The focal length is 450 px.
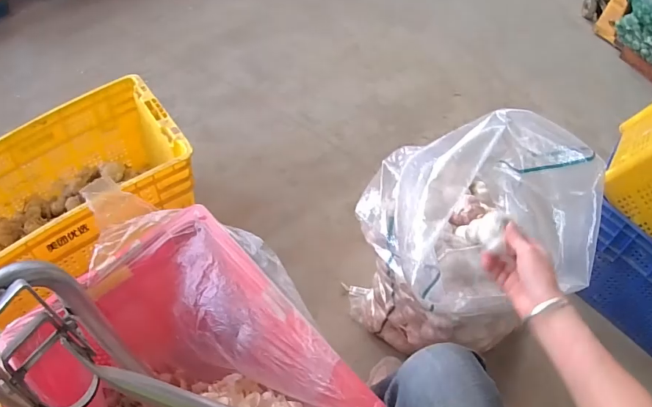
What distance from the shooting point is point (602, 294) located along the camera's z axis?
1.018 meters

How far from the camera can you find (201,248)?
70.1 centimetres

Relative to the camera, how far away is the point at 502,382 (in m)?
0.929

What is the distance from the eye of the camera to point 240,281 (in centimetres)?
66.3

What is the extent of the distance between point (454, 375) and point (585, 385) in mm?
135

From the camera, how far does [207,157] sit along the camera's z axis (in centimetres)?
135.5

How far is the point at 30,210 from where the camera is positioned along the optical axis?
1.028 meters

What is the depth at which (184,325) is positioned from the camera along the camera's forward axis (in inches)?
27.15

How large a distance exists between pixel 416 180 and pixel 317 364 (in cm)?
28.1

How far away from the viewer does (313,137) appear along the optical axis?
1438 mm

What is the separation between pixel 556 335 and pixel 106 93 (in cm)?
107.9

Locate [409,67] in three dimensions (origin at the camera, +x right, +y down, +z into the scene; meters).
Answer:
(0.319, -0.540, 1.700)

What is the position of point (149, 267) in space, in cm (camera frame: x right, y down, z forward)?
(-29.2, 9.7, 70.6)

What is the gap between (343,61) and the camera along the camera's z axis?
1.687 metres

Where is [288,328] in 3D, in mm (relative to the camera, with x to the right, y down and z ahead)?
(-54, 177, 625)
